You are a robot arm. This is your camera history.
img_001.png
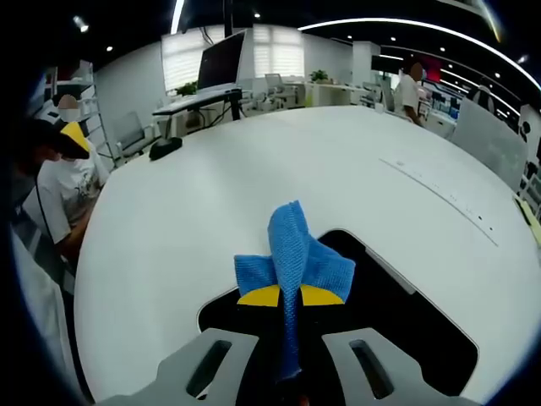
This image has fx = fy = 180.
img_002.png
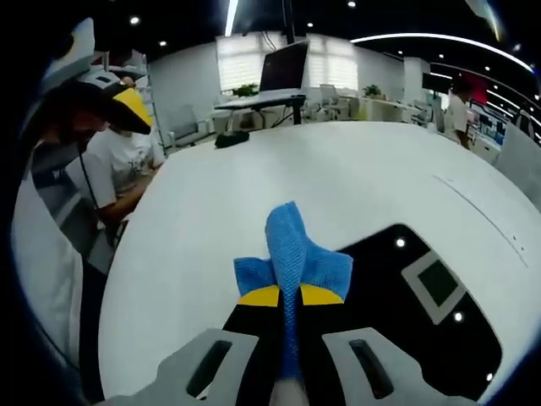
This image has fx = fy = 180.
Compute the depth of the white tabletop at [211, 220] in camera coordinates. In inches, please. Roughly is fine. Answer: approximately 8 inches
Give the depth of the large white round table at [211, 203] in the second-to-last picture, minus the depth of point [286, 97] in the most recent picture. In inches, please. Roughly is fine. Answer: -12 inches
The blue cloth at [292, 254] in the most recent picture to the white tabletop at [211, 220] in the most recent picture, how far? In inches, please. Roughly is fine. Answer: approximately 5 inches
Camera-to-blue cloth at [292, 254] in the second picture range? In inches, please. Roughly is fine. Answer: approximately 5 inches
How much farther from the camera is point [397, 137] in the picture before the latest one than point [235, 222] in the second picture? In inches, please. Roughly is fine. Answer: 8 inches
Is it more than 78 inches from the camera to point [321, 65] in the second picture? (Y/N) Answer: Y
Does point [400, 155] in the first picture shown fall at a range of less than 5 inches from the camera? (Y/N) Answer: N
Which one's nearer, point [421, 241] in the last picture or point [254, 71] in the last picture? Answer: point [421, 241] in the last picture
